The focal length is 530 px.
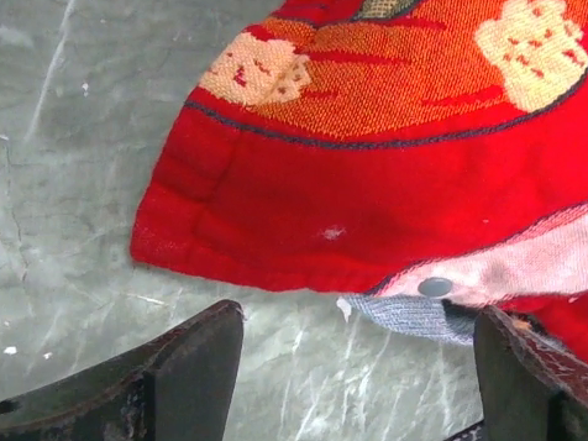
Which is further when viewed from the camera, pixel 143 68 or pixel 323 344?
pixel 323 344

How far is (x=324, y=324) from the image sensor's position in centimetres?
26.8

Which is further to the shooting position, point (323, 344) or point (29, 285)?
point (323, 344)

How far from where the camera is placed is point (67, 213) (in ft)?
0.632

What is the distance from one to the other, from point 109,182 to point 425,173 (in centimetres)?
11.1

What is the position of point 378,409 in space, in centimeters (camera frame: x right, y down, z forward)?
(4.9, 11.0, 30.1)

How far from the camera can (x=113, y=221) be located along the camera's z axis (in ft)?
0.661

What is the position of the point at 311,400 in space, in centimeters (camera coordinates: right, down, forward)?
(1.0, 9.2, 26.9)

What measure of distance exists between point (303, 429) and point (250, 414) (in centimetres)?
3.6

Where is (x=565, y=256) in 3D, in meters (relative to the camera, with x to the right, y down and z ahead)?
(0.100, 0.013, 0.184)

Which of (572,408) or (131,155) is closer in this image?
(572,408)

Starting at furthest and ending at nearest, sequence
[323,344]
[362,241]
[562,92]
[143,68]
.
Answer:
[323,344] > [143,68] > [362,241] > [562,92]

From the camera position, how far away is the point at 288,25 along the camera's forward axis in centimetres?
17.2

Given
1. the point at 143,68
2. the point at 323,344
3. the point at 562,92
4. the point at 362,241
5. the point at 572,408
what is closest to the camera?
the point at 572,408

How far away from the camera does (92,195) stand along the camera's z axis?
19.6cm

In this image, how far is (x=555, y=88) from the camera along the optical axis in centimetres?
14.7

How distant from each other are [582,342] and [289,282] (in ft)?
0.479

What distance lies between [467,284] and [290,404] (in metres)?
0.112

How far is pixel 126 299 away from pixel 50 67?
3.24 inches

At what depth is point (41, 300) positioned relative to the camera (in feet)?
0.624

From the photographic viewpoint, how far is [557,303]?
0.218 m

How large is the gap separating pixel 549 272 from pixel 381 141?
93mm

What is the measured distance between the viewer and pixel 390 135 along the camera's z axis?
15.0 cm
